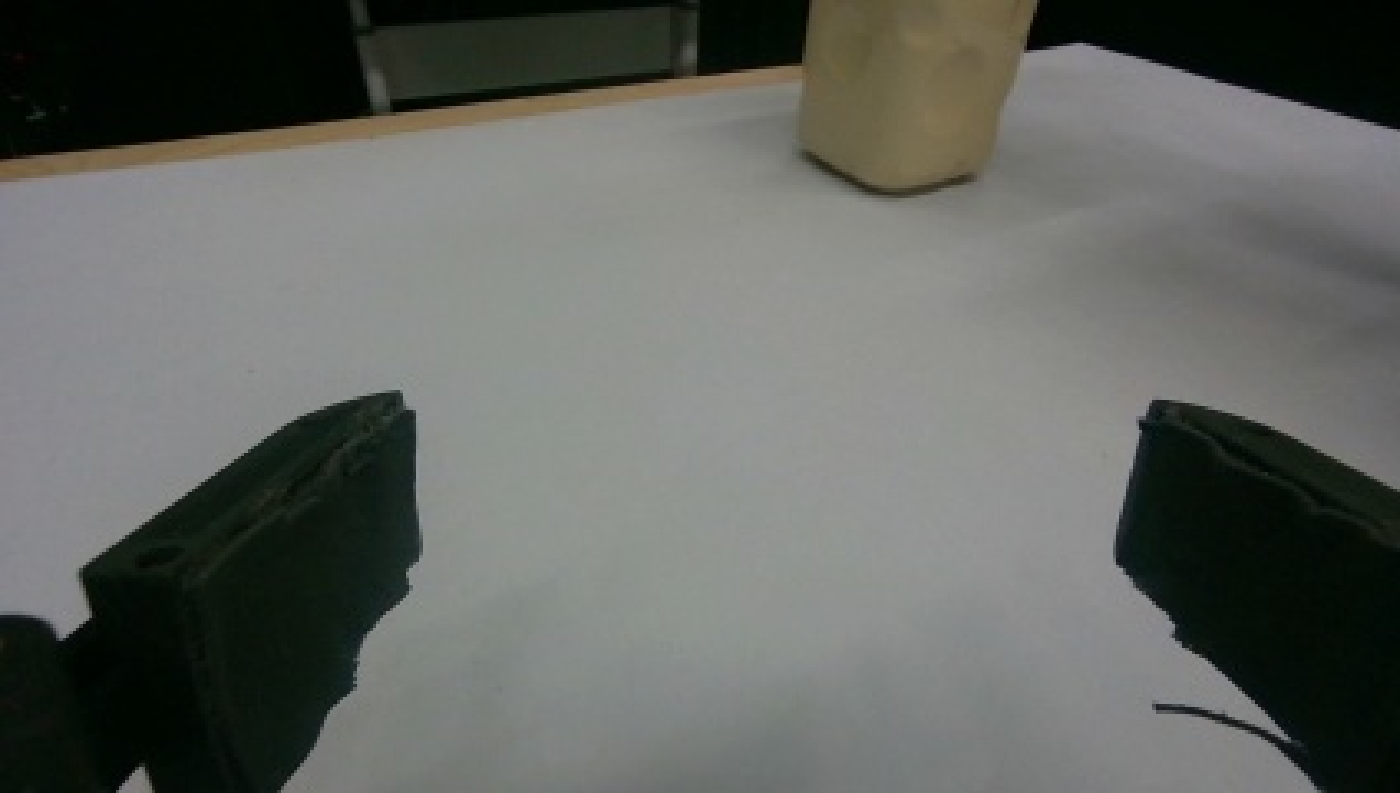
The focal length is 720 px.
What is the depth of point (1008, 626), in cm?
16.7
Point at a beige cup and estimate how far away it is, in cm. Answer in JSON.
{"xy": [912, 84], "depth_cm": 31.5}
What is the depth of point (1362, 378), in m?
0.251
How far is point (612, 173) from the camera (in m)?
0.363
